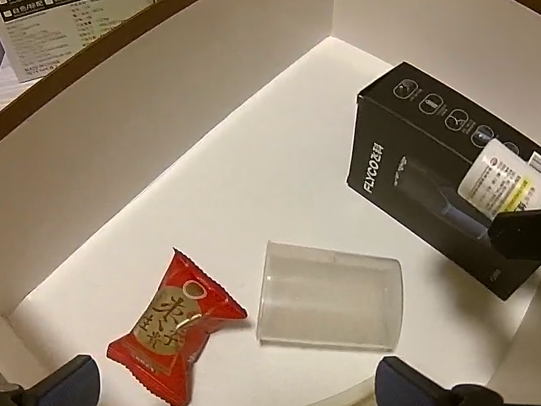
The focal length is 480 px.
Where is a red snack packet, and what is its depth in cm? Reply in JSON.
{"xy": [187, 306], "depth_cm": 22.8}
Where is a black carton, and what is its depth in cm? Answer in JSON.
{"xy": [419, 135], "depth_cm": 21.9}
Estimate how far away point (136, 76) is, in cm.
23.4
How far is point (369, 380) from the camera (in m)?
0.234
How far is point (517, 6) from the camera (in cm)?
23.6
